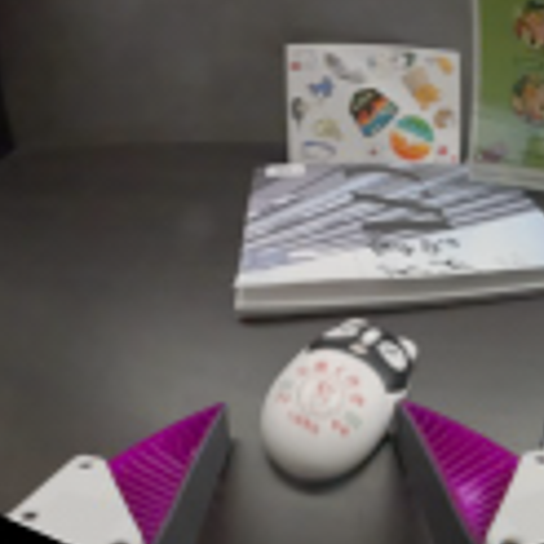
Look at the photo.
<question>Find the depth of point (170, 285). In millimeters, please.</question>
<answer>about 306 mm</answer>
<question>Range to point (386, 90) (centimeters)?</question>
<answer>about 40.9 cm</answer>
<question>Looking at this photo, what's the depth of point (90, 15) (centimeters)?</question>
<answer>about 48.6 cm</answer>
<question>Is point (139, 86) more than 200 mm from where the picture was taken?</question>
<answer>yes</answer>
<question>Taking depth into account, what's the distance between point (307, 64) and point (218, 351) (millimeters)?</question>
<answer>about 346 mm</answer>
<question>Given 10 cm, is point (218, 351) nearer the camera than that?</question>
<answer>no</answer>
